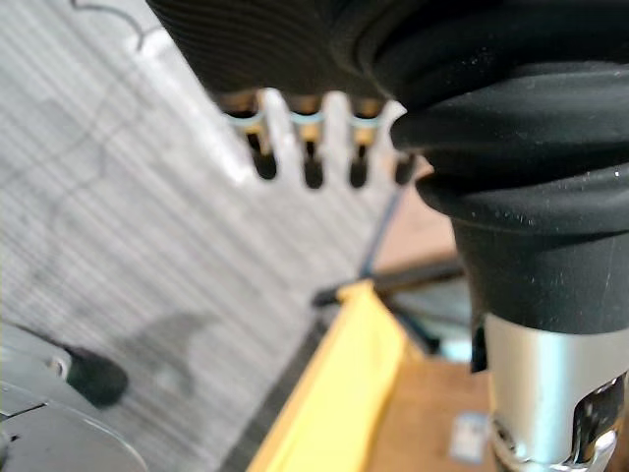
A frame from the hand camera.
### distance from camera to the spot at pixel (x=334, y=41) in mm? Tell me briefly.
About 66 millimetres.

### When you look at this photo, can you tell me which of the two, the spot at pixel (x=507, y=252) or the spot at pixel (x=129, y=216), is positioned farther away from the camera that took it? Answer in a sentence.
My answer is the spot at pixel (x=129, y=216).

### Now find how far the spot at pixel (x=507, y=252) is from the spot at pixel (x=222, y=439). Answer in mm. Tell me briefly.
Best guess: 649 millimetres.

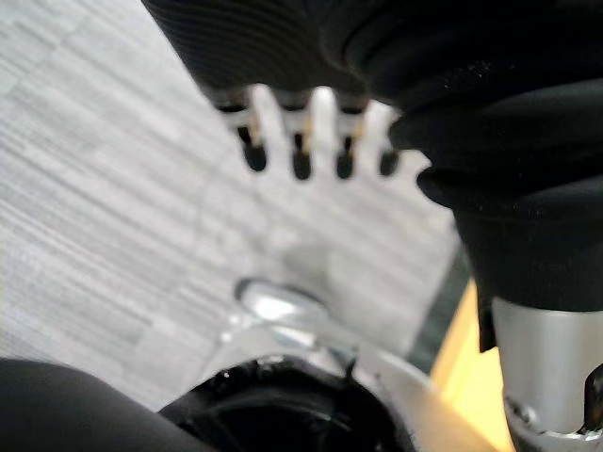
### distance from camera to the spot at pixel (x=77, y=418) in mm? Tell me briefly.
About 63 millimetres.

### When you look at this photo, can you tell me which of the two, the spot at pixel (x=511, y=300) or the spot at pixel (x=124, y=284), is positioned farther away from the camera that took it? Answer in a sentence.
My answer is the spot at pixel (x=124, y=284).

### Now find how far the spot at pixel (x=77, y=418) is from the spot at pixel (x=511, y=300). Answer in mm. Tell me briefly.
Best guess: 103 millimetres.

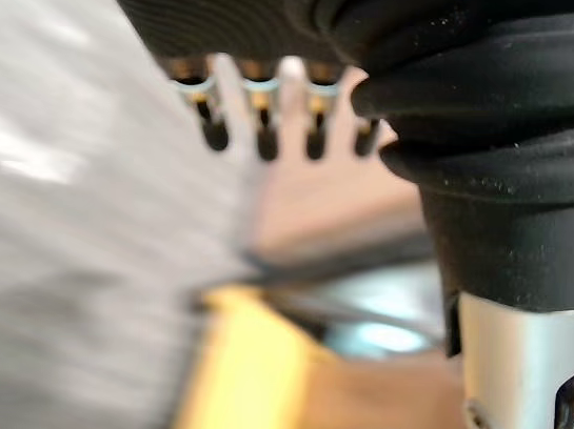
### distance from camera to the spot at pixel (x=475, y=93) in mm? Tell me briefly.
About 58 millimetres.

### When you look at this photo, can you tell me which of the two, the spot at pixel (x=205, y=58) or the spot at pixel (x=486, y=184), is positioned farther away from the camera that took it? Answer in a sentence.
My answer is the spot at pixel (x=205, y=58).

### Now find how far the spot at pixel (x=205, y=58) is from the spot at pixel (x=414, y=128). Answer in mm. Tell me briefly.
Best guess: 63 millimetres.

